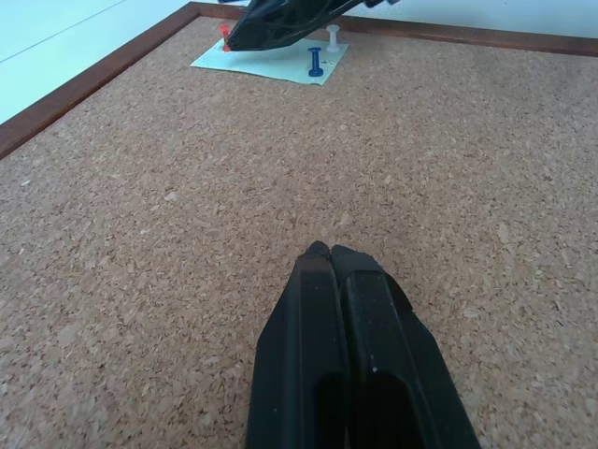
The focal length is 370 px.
* **sensor-to-point x=156, y=104 distance:** 173 millimetres
* **the corkboard near x=188, y=188 depth value:** 134 millimetres
* **distance camera to point x=5, y=367:** 93 millimetres
* **distance from camera to point x=394, y=218:** 121 millimetres
* **point x=447, y=96 camera depth:** 170 millimetres
* **point x=384, y=200 distance to camera:** 127 millimetres
* **dist point x=394, y=218 to the corkboard near x=188, y=188:** 74 millimetres
